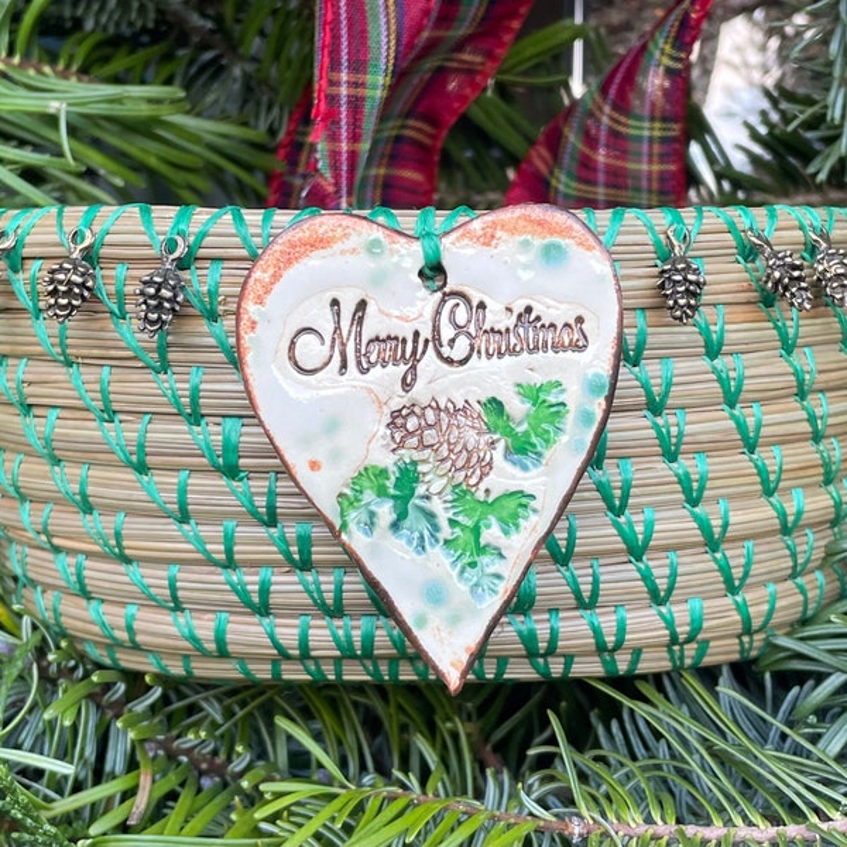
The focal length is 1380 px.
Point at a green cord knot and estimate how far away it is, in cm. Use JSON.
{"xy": [429, 251], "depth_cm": 20.8}
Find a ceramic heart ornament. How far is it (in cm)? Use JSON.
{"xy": [436, 400], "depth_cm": 20.9}
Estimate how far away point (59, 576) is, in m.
0.241
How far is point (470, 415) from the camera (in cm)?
20.9
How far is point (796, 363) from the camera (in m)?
0.229
